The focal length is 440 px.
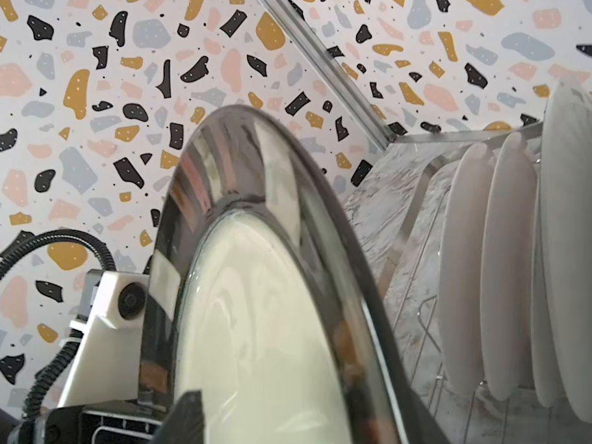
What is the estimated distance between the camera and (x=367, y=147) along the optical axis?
2.971 feet

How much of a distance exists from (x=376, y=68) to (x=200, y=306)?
661mm

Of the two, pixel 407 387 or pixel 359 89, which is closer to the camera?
pixel 407 387

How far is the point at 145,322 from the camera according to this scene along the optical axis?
0.238m

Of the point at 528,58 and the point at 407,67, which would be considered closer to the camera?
the point at 528,58

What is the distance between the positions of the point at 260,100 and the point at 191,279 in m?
0.666

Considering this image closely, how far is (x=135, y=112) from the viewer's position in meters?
0.738

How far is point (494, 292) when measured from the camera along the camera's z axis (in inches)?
10.42

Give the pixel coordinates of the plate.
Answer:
(270, 350)

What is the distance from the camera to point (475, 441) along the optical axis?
0.380 metres

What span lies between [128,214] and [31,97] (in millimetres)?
233

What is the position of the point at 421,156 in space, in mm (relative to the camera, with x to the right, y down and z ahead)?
(212, -106, 731)

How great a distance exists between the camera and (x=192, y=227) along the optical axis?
184mm

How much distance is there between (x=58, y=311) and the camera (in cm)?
73.1

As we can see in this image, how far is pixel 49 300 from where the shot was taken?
724 millimetres

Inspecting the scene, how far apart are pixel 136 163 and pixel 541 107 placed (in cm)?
63.3

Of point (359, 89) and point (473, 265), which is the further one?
point (359, 89)

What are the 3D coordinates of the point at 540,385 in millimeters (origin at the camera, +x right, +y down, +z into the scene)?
(139, 84, 260)
